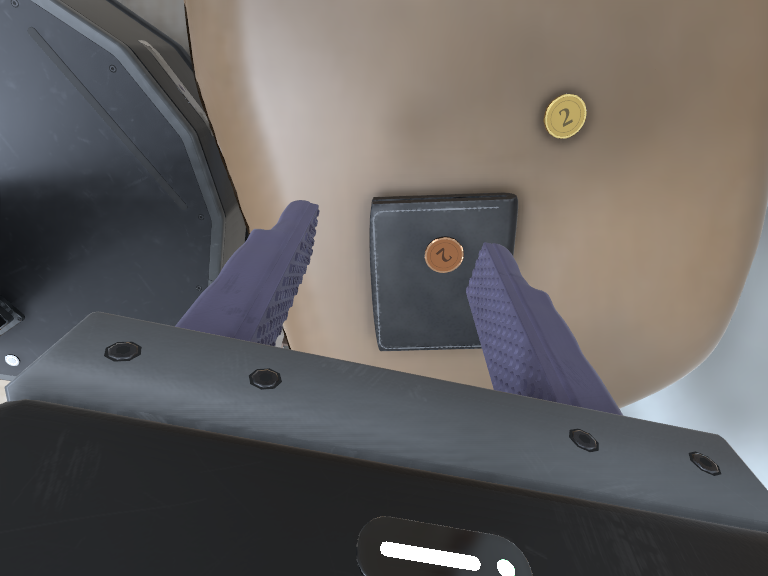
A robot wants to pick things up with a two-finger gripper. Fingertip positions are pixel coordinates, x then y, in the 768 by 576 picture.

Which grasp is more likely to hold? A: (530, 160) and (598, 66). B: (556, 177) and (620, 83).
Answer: A

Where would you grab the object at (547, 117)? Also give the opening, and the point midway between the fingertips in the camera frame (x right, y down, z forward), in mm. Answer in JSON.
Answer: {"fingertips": [[543, 153], [583, 74]], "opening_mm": 46, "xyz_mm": [106, -102, 272]}

